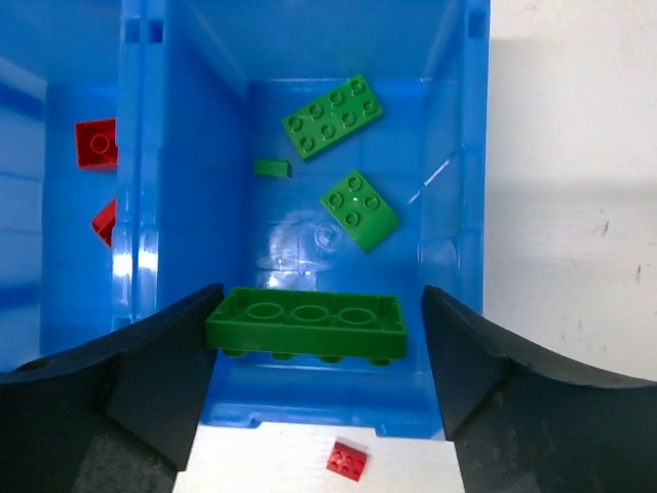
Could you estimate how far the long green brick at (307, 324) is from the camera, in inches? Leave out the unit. 4.7
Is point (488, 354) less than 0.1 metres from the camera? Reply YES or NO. YES
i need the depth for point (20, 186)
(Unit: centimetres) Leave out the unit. 27.5
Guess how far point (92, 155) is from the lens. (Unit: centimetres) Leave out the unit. 27.3
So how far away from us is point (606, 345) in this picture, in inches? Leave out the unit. 10.6
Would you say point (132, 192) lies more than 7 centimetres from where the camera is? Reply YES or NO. YES
